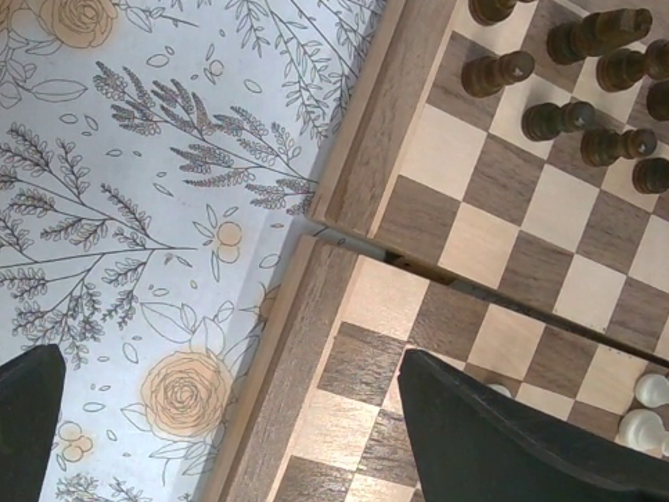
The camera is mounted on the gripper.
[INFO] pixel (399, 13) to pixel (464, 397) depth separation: 133 millimeters
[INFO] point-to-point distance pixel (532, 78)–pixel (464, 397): 188 millimeters
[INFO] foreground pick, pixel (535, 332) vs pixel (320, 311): pixel (320, 311)
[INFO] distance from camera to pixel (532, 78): 263 millimeters
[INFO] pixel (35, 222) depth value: 221 millimeters
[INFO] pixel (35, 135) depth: 219 millimeters
